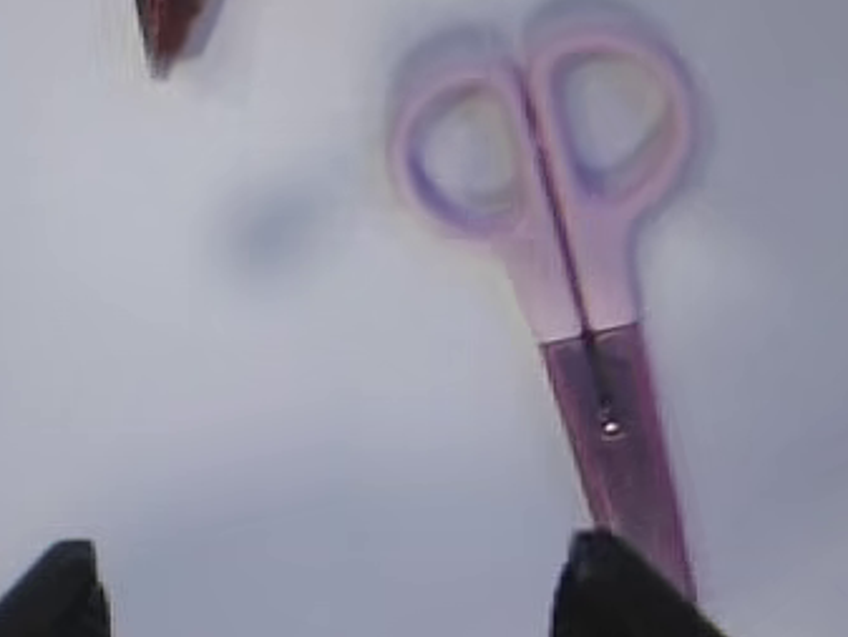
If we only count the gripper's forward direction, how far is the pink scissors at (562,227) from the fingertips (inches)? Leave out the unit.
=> 4.3
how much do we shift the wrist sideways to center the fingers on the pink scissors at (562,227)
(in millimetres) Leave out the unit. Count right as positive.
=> 45
